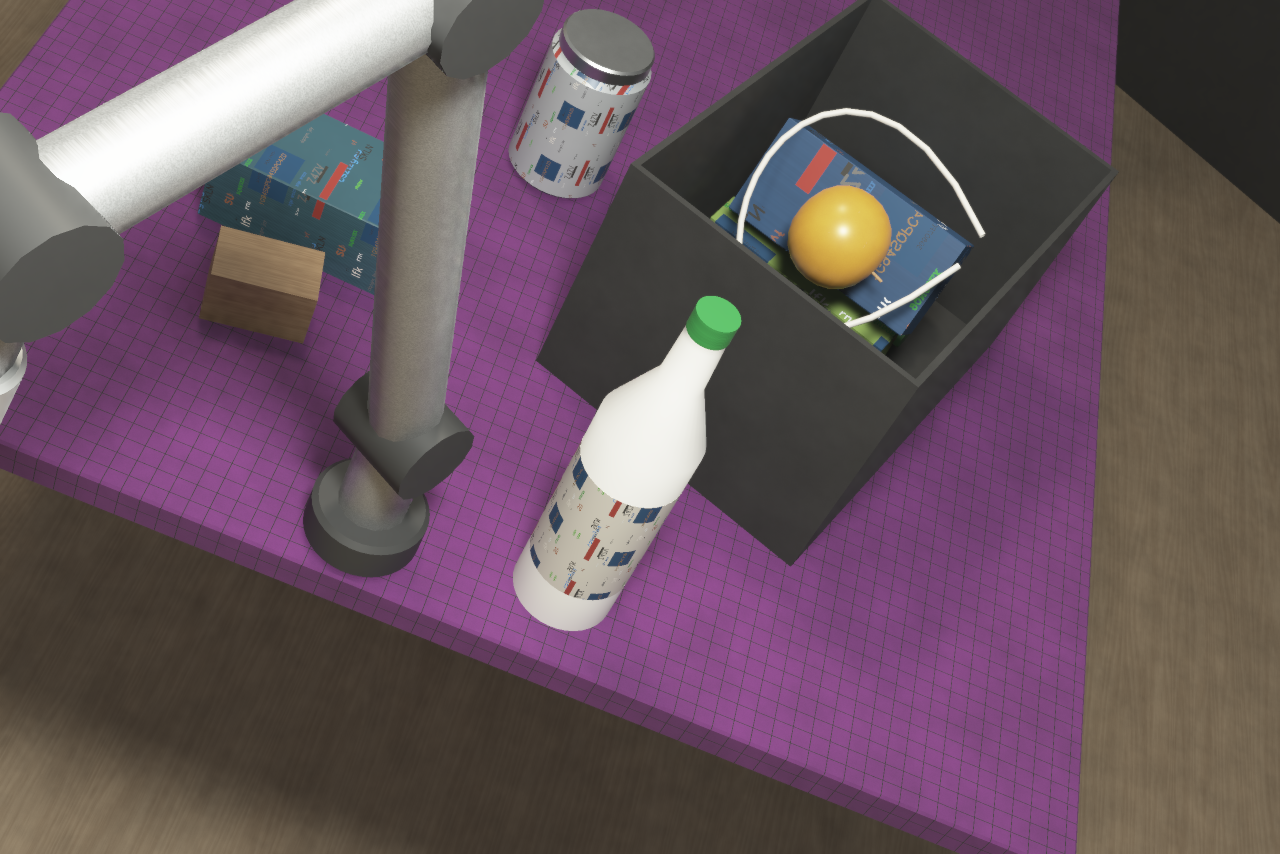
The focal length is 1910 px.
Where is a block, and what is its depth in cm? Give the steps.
Location: (262, 285)
Edges: (209, 271), (317, 298)
Apparent size = √((317 - 209)² + (298 - 271)²) = 111 px
Physical size ≈ 8.0 cm
Distance = focal length · physical size / apparent size = 1910 · 8.0 / 111 = 137.7 cm
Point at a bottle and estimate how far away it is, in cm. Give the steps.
Location: (624, 479)
Edges: (585, 435), (683, 487)
Apparent size = √((683 - 585)² + (487 - 435)²) = 111 px
Physical size ≈ 7.3 cm
Distance = focal length · physical size / apparent size = 1910 · 7.3 / 111 = 125.6 cm
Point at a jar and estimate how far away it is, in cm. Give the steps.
Location: (582, 103)
Edges: (541, 190), (621, 16)
Apparent size = √((621 - 541)² + (190 - 16)²) = 192 px
Physical size ≈ 16.2 cm
Distance = focal length · physical size / apparent size = 1910 · 16.2 / 192 = 161.2 cm
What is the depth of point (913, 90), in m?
1.651
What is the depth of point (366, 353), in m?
1.464
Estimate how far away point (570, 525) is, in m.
1.293
